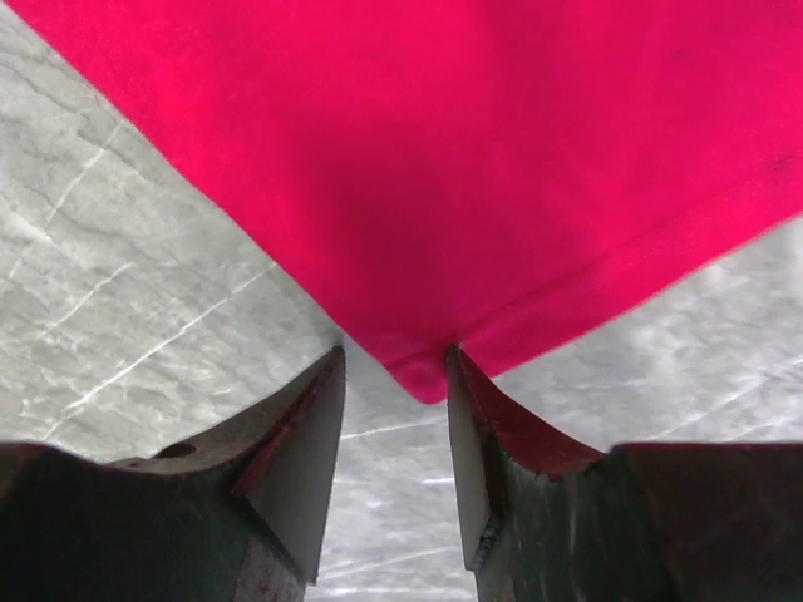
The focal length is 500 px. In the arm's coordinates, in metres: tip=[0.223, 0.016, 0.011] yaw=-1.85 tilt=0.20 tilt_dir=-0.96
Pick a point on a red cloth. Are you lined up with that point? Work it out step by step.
Red cloth: pixel (486, 174)
Where the gripper would land: (393, 354)
Offset right in the picture ≈ 0.024 m
Offset up in the picture ≈ 0.059 m
Picture right, in the arm's axes = (cos(yaw), sin(yaw)) = (cos(-1.85), sin(-1.85)) = (-0.276, -0.961)
Picture up, in the arm's axes = (-sin(yaw), cos(yaw)) = (0.961, -0.276)
Move = offset right · picture right + offset up · picture up = 0.024 · (-0.276, -0.961) + 0.059 · (0.961, -0.276) = (0.050, -0.039) m
New position = tip + move = (0.223, 0.016) + (0.050, -0.039) = (0.273, -0.023) m
Distance to move = √(0.050² + (-0.039)²) = 0.063 m
Lined up (within 0.02 m)? 0.063 ≥ 0.02, so no
